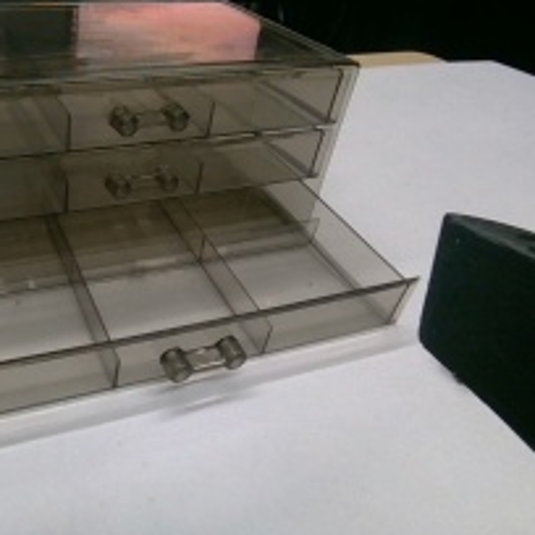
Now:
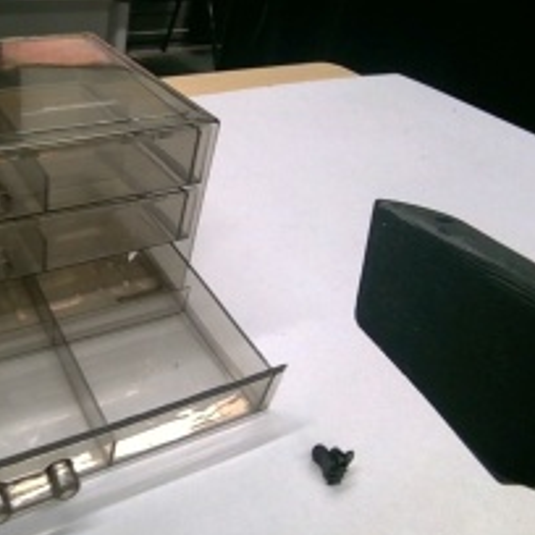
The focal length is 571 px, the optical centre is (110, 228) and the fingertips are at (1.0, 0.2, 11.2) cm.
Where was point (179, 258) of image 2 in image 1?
[309, 193]
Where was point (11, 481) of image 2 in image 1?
[189, 349]
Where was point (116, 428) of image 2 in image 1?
[274, 313]
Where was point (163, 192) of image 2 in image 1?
[301, 130]
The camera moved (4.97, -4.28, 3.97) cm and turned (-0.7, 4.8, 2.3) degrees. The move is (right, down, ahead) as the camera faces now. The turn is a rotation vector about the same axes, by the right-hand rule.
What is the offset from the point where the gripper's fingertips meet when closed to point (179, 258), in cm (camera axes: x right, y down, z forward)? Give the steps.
Match in image 1: (309, 193)
Lens distortion: small
Corrected for the turn = (309, 193) rotated by (0.7, -4.8, -2.3) degrees = (255, 180)
Parallax in y = 180 - 258 = -78 px
Pixels from centre = 180 - 228 = -48 px
Depth = (focal length × move down - pixels from centre × move ahead) / parallax = (571 × (-4.28) - (-48) × 3.97) / (-78) = (-2443.88 - (-190.56)) / (-78) = -2253.32 / (-78) = 28.9 cm
Right of the camera = (x - centre x) × depth / focal length = (179 - 110) × 28.9 / 571 = 3.5 cm
Down from the camera = (y - centre y) × depth / focal length = (258 - 228) × 28.9 / 571 = 1.5 cm
From the fingertips = (right, down, depth) - fingertips = (3.5, 1.5, 28.9) - (1.0, 0.2, 11.2) = (2.5, 1.3, 17.7) cm
Between the fingers? no
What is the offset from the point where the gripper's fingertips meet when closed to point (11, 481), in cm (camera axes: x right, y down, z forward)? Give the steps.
Match in image 1: (189, 349)
Lens distortion: small
Corrected for the turn = (189, 349) rotated by (0.7, -4.8, -2.3) degrees = (145, 338)
Parallax in y = 338 - 481 = -143 px
Pixels from centre = 338 - 228 = 110 px
Depth = (focal length × move down - pixels from centre × move ahead) / parallax = (571 × (-4.28) - 110 × 3.97) / (-143) = (-2443.88 - 436.7) / (-143) = -2880.58 / (-143) = 20.1 cm
Right of the camera = (x - centre x) × depth / focal length = (11 - 110) × 20.1 / 571 = -3.5 cm
Down from the camera = (y - centre y) × depth / focal length = (481 - 228) × 20.1 / 571 = 8.9 cm
From the fingertips = (right, down, depth) - fingertips = (-3.5, 8.9, 20.1) - (1.0, 0.2, 11.2) = (-4.5, 8.7, 8.9) cm
Between the fingers? no
